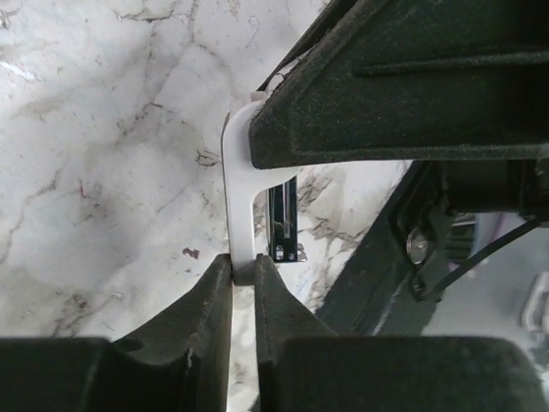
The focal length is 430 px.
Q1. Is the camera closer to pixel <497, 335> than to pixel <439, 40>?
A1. nope

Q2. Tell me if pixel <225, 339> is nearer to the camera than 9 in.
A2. yep

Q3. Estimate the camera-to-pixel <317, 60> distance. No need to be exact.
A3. 4 in

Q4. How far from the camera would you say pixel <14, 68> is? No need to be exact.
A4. 6 in

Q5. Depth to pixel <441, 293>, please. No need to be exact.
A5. 15 in

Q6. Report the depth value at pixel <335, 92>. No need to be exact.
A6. 5 in

